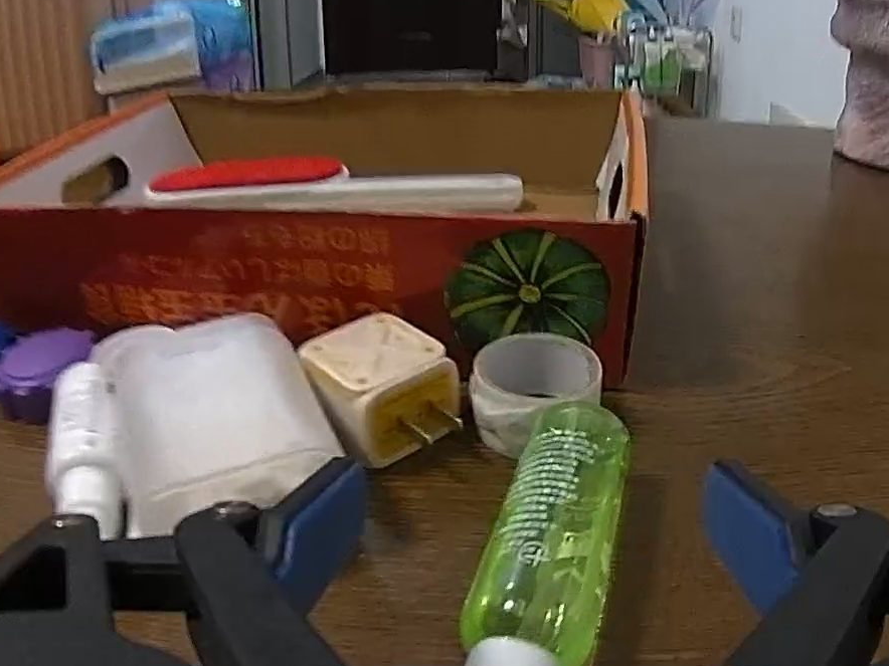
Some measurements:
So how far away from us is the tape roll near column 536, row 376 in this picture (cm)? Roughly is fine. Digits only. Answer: 26
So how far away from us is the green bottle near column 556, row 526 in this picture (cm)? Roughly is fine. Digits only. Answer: 18
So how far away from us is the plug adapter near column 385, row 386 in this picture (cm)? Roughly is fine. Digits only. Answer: 24
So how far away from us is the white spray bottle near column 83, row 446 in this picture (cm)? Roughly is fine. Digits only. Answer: 21
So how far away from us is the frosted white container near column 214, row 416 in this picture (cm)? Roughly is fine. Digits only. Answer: 20
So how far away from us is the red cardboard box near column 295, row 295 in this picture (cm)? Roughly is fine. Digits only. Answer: 29
